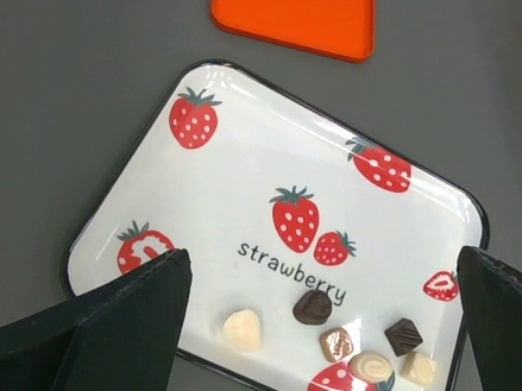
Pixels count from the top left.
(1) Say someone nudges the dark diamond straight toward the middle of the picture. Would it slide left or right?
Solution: left
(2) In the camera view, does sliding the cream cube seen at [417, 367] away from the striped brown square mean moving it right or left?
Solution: right
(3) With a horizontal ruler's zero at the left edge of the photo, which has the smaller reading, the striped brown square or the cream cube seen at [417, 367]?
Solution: the striped brown square
